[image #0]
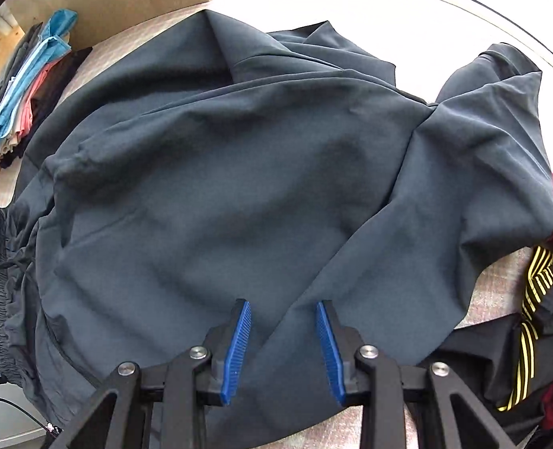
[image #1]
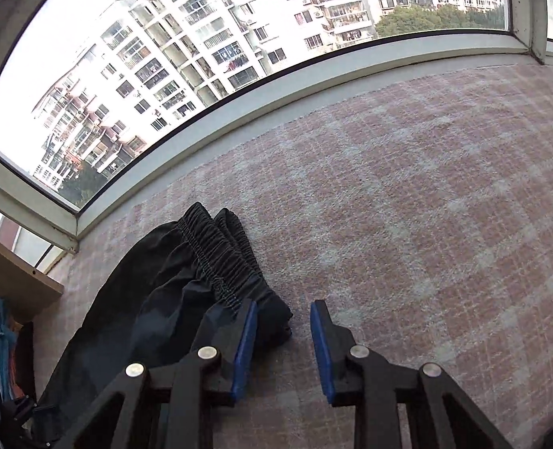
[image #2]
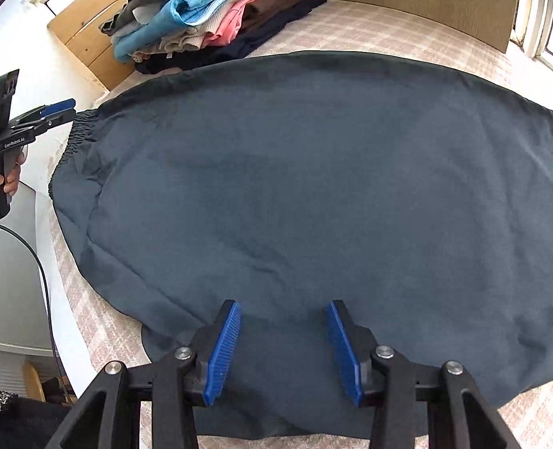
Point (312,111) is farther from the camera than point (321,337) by 2.2 inches.
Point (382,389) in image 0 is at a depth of 2.0 inches.
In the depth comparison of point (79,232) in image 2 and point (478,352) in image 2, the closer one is point (478,352) in image 2.
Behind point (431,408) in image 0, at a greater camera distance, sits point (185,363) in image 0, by 0.8 inches.
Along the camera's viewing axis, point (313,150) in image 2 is 5.9 inches out.
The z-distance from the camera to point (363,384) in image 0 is 2.3 inches.
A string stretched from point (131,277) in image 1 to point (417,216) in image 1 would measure 10.8 inches.
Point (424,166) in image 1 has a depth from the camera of 6.7 inches.
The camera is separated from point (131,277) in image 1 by 9.0 inches.
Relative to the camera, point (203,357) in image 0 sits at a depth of 2.6 inches.
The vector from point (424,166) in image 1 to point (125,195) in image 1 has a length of 15.9 inches.
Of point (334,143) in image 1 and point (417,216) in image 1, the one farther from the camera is point (334,143) in image 1.
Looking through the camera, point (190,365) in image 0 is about 2.5 inches away.
